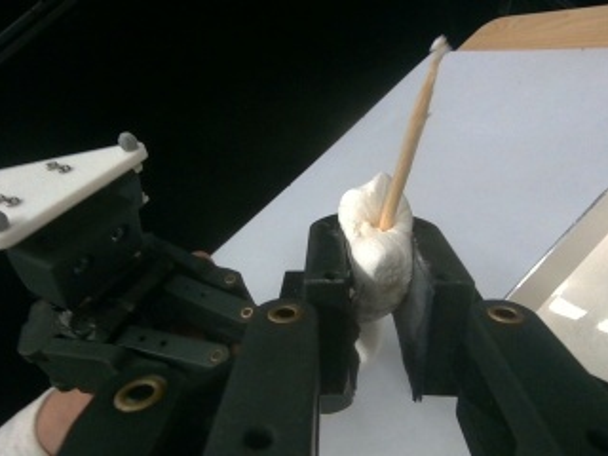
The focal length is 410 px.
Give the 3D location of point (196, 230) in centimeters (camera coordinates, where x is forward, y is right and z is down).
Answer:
(116.6, -29.6, 0.8)

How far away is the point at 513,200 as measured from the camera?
273 millimetres

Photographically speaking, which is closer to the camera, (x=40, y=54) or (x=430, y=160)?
(x=430, y=160)

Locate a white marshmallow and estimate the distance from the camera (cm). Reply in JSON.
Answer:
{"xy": [377, 249], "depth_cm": 8.7}

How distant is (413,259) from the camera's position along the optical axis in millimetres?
88

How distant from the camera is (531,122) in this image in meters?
0.32

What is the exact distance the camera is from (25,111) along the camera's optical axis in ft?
3.08

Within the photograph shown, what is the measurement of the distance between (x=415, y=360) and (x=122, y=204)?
5.57 inches

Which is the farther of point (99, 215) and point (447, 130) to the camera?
point (447, 130)

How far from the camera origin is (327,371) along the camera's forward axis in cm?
8.3

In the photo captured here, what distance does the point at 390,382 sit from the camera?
0.788 feet

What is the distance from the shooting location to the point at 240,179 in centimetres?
115.4

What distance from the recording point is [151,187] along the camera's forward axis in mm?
1085

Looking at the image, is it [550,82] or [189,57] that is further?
[189,57]

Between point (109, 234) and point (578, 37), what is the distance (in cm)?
44.5

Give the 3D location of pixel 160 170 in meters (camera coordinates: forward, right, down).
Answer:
(1.077, -0.365, -0.148)

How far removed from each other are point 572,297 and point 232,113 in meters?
1.00

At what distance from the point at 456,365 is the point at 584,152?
0.841 ft
